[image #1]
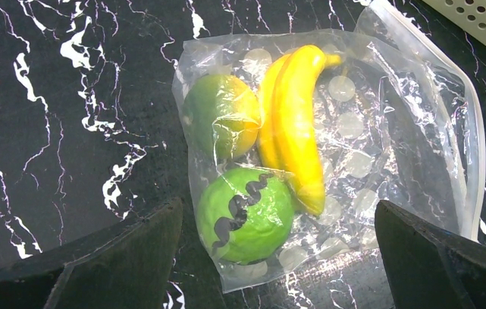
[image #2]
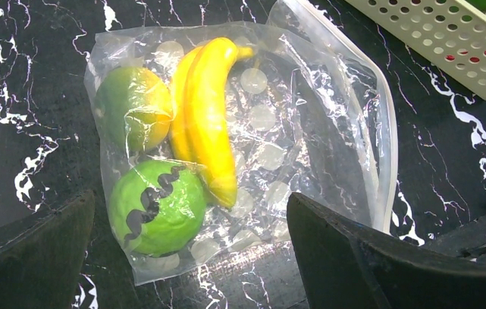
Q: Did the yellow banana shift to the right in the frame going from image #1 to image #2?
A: No.
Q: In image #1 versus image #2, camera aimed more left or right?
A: Left.
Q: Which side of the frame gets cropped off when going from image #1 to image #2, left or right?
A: Left.
